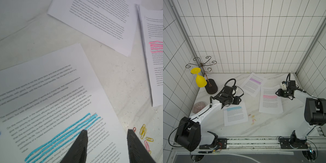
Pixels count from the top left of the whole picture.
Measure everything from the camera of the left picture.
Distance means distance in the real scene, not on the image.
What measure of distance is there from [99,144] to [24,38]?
251mm

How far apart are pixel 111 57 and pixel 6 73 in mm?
207

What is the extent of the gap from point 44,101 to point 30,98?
23 mm

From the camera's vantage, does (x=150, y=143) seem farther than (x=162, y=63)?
No

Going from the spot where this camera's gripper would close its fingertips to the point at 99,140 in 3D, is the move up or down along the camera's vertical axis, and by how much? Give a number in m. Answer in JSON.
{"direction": "down", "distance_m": 0.072}

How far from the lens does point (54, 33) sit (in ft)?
0.70

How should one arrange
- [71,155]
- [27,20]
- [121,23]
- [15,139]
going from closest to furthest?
[71,155] → [15,139] → [27,20] → [121,23]

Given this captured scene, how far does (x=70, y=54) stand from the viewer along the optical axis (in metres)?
0.21

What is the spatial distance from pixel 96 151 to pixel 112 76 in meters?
0.16

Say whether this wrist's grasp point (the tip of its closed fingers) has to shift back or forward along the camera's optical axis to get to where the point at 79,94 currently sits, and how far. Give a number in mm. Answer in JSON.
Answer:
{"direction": "forward", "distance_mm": 115}

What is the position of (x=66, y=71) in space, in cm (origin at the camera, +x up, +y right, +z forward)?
(2.0, -2.9, 20.8)

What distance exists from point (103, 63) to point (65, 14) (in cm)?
13.3

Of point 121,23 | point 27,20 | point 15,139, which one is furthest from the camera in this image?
point 121,23

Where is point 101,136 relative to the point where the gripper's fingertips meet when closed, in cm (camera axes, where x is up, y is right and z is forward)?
(-6.5, 2.1, 11.0)

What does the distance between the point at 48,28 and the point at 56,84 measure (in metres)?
0.11

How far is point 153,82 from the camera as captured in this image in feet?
0.77

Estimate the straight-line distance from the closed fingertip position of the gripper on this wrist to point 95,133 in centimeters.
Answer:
12.3

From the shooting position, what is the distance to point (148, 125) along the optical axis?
0.22m

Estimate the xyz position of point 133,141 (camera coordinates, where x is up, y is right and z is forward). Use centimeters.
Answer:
(-4.7, 4.2, 6.7)

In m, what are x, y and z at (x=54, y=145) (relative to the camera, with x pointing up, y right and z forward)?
(-0.113, -0.047, 0.191)

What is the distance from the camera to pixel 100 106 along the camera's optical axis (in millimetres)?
208

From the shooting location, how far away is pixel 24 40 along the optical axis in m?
0.21

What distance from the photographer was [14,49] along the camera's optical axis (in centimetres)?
20.2

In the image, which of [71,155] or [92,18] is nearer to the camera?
[71,155]

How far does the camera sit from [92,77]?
0.702 ft

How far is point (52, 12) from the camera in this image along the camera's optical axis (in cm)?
21.9

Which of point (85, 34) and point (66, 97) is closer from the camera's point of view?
point (66, 97)
